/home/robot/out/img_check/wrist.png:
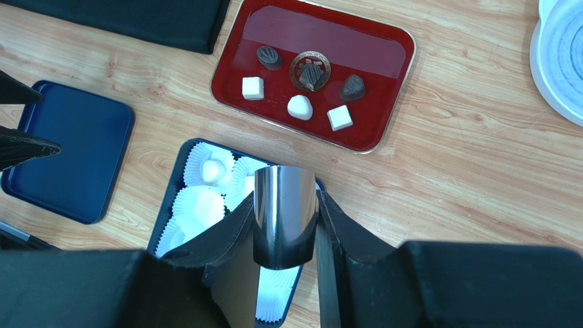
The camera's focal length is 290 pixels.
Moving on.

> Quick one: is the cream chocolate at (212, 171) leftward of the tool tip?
Yes.
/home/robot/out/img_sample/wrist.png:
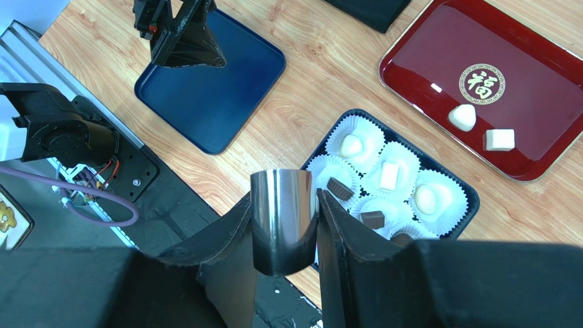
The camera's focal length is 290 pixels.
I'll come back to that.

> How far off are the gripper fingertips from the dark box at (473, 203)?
Around 27.4 centimeters.
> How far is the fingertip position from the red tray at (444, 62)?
Around 35.6 centimeters.
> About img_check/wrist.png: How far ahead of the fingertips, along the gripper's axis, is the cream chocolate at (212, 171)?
Around 15.7 centimeters.
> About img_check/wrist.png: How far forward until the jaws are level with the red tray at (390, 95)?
Around 22.0 centimeters.
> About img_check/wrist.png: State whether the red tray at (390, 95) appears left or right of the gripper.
Right.
